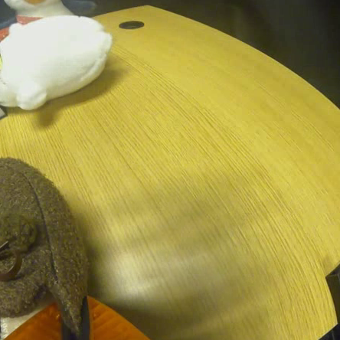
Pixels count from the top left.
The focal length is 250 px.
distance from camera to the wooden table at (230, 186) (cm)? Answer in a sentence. The distance from the camera to the wooden table at (230, 186) is 24.4 centimeters.
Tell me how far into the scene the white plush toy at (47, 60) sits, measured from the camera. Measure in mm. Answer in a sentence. The z-distance from the camera to the white plush toy at (47, 60) is 252 millimeters.
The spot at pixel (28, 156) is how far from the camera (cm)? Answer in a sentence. The spot at pixel (28, 156) lies at roughly 26.3 centimeters from the camera.
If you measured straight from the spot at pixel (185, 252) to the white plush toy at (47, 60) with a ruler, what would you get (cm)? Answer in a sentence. The distance of the spot at pixel (185, 252) from the white plush toy at (47, 60) is about 28.2 centimeters.
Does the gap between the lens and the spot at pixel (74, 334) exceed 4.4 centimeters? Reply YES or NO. YES
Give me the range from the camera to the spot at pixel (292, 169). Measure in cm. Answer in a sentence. Relative to the camera, the spot at pixel (292, 169) sits at a depth of 25.6 centimeters.
